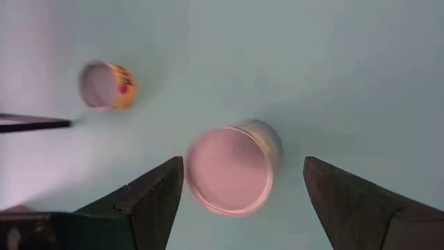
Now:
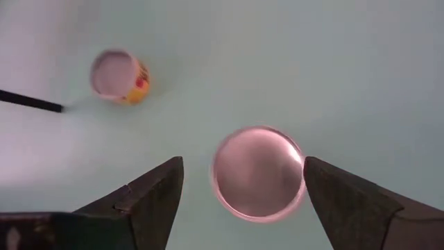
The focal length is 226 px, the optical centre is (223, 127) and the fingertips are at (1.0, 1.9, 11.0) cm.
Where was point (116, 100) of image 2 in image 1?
[109, 109]
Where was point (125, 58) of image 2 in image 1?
[106, 69]
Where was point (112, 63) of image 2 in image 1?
[97, 75]
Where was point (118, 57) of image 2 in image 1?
[100, 69]
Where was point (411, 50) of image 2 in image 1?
out of view
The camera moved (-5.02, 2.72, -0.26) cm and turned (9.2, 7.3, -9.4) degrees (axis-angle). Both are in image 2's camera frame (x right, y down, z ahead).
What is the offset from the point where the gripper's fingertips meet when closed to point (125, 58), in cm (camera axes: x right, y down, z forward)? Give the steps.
In image 1: (106, 69)
Lens distortion: small
Corrected for the turn = (106, 69) rotated by (-9.2, -7.3, 9.4) degrees = (81, 82)
Shift in x = 81 - 125 = -44 px
Pixels from centre = 81 - 223 = -142 px
Depth = (focal length * move right - pixels from centre * move ahead) / shift = (226 * (-5.02) - (-142) * (-0.26)) / (-44) = (-1134.52 - 36.92) / (-44) = -1171.44 / (-44) = 26.6 cm
Right of the camera ~ -11.7 cm
Down from the camera ~ -8.1 cm
From the fingertips = (right, down, depth) - fingertips = (-11.7, -8.1, 26.6) - (1.0, 1.9, 11.0) = (-12.7, -10.0, 15.6) cm
Between the fingers? no
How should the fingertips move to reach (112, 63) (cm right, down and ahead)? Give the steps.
In image 1: (97, 75)
Lens distortion: small
Corrected for the turn = (97, 75) rotated by (-9.2, -7.3, 9.4) degrees = (69, 86)
Shift in x = 69 - 112 = -43 px
Pixels from centre = 69 - 223 = -154 px
Depth = (focal length * move right - pixels from centre * move ahead) / shift = (226 * (-5.02) - (-154) * (-0.26)) / (-43) = (-1134.52 - 40.04) / (-43) = -1174.56 / (-43) = 27.3 cm
Right of the camera = (x - centre x) * depth / focal length = (112 - 223) * 27.3 / 226 = -13.4 cm
Down from the camera = (y - centre y) * depth / focal length = (63 - 127) * 27.3 / 226 = -7.7 cm
From the fingertips = (right, down, depth) - fingertips = (-13.4, -7.7, 27.3) - (1.0, 1.9, 11.0) = (-14.4, -9.6, 16.3) cm
Between the fingers? no
